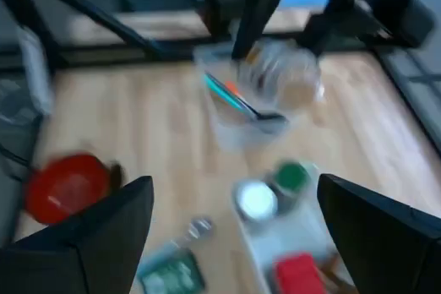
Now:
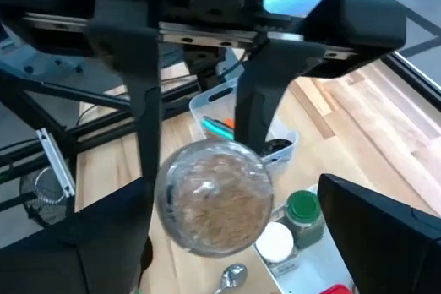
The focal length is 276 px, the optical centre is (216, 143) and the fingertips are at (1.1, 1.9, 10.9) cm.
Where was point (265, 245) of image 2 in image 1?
[248, 200]
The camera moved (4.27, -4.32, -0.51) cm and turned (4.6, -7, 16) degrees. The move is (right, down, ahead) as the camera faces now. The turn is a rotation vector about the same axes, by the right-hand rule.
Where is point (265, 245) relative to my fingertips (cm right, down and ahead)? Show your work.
In image 1: (248, 200)
Lens distortion: small
With the camera's turn undone = (248, 200) rotated by (-4.6, 7, -16) degrees = (302, 209)
Parallax in x = 302 − 265 = 37 px
Pixels from centre = 302 − 216 = 86 px
Depth = (focal length × move right − pixels from centre × move ahead) / parallax = (276 × 4.27 − 86 × (-0.51)) / 37 = (1178.52 − (-43.86)) / 37 = 1222.38 / 37 = 33.0 cm
Right of the camera = (x − centre x) × depth / focal length = (265 − 216) × 33.0 / 276 = 5.9 cm
Down from the camera = (y − centre y) × depth / focal length = (245 − 143) × 33.0 / 276 = 12.2 cm
Offset = (right, down, depth) − fingertips = (5.9, 12.2, 33.0) − (1.1, 1.9, 10.9) = (4.8, 10.3, 22.1) cm
Between the fingers? no
